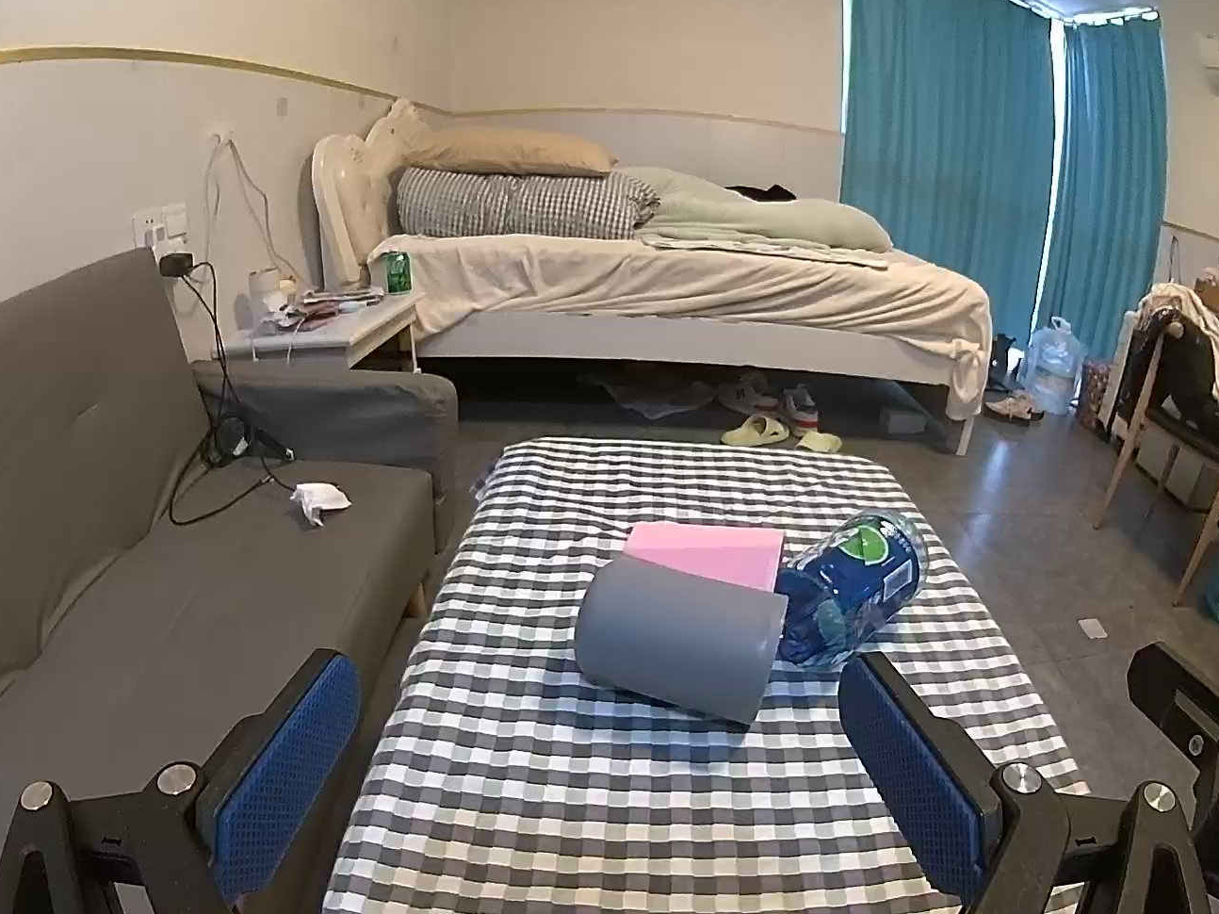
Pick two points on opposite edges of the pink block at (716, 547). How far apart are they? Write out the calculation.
Actual span: about 9.5 cm
Edge pixels: (631, 530), (779, 561)
Span in the image = sqrt((779 - 631)^2 + (561 - 530)^2) = 151 px
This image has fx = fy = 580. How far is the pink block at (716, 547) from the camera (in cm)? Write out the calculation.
Distance from the camera = focal length * actual span / span in the image = 580 * 9.5 / 151 = 36.5 cm
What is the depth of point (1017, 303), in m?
2.951
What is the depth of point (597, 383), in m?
2.150
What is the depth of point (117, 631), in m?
0.554
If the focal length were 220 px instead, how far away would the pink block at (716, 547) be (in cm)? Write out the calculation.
Distance from the camera = focal length * actual span / span in the image = 220 * 9.5 / 151 = 13.8 cm
